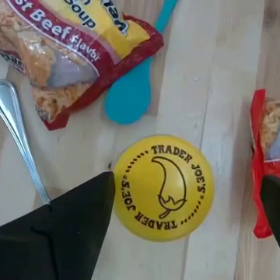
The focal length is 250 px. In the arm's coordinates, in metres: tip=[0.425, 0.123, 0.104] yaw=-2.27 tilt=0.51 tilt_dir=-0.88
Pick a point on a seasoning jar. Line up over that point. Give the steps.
Seasoning jar: at (163, 186)
Where the gripper would land: (187, 183)
Gap right in the image ≈ -0.010 m
Gap up in the image ≈ -0.002 m
Image right, in the arm's axes = (cos(yaw), sin(yaw)) = (cos(-2.27), sin(-2.27)) = (-0.644, -0.765)
Image up, in the arm's axes = (-sin(yaw), cos(yaw)) = (0.765, -0.644)
Move = gap right * image right + gap up * image up = -0.010 * (-0.644, -0.765) + (-0.002) * (0.765, -0.644) = (0.005, 0.009) m
New position = tip + move = (0.425, 0.123) + (0.005, 0.009) = (0.430, 0.132) m
Length of the move = sqrt(0.005^2 + 0.009^2) = 0.010 m
Already lined up (within 0.02 m)? 0.010 < 0.02, so yes
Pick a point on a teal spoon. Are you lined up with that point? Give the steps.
Teal spoon: at (134, 82)
Where the gripper would land: (187, 183)
Gap right in the image ≈ -0.028 m
Gap up in the image ≈ 0.084 m
Image right, in the arm's axes = (cos(yaw), sin(yaw)) = (cos(-2.27), sin(-2.27)) = (-0.644, -0.765)
Image up, in the arm's axes = (-sin(yaw), cos(yaw)) = (0.765, -0.644)
Move = gap right * image right + gap up * image up = -0.028 * (-0.644, -0.765) + 0.084 * (0.765, -0.644) = (0.082, -0.033) m
New position = tip + move = (0.425, 0.123) + (0.082, -0.033) = (0.507, 0.090) m
Length of the move = sqrt(0.082^2 + (-0.033)^2) = 0.088 m
Lined up (within 0.02 m)? 0.088 >= 0.02, so no
